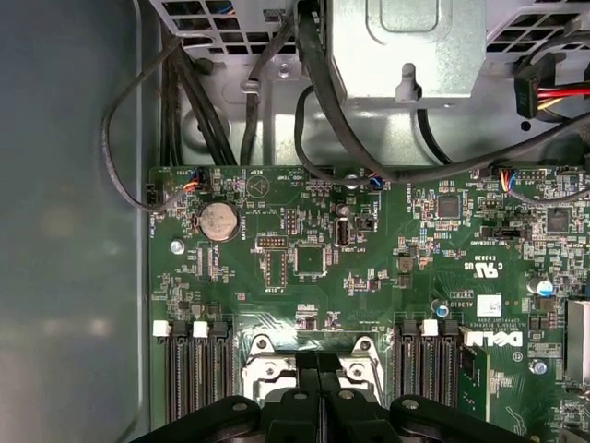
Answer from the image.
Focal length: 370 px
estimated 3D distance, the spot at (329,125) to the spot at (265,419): 15.7 centimeters
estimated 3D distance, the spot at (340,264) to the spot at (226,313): 6.8 centimeters
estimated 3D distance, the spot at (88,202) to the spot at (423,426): 14.7 centimeters
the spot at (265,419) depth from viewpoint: 10.4 centimeters
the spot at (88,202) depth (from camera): 15.0 centimeters
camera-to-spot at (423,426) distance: 10.1 centimeters
